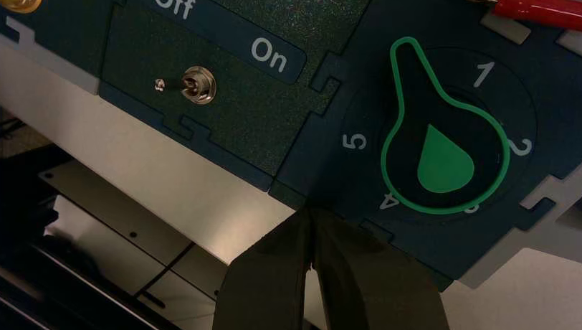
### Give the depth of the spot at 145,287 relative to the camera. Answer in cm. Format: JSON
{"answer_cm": 42.7}

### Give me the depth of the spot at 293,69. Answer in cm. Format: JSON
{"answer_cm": 12.8}

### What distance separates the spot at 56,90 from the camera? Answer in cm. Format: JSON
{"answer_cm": 25.8}

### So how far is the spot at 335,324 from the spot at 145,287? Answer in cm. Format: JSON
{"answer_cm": 40.7}

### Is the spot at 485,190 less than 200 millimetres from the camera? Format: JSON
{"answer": true}

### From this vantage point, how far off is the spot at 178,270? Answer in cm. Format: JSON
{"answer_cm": 41.8}

